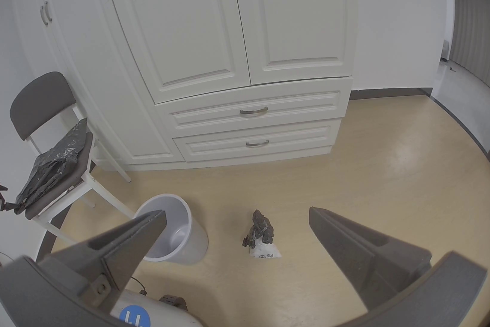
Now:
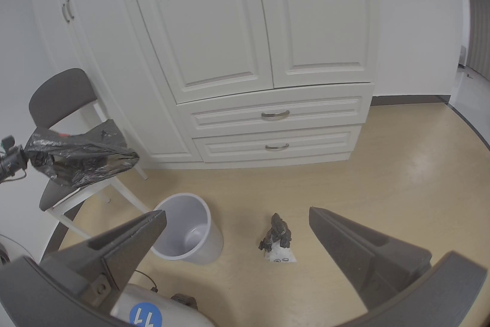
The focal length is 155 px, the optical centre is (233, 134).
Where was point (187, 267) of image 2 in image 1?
[174, 268]
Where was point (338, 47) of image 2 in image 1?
[314, 42]
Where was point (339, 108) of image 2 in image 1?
[318, 103]
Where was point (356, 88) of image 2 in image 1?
[334, 82]
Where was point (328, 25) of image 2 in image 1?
[305, 21]
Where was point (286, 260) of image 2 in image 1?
[271, 256]
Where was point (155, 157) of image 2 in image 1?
[136, 158]
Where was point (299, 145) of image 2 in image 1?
[280, 140]
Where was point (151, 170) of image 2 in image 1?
[133, 172]
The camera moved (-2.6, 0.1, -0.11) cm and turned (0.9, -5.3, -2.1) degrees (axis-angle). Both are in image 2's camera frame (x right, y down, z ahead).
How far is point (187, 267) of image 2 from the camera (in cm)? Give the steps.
Match in image 1: (174, 268)
Lens distortion: too large to triangulate
Depth by eye ≈ 49.4 cm
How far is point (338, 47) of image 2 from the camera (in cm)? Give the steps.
Match in image 1: (314, 42)
Lens distortion: too large to triangulate
Depth by eye ≈ 40.9 cm
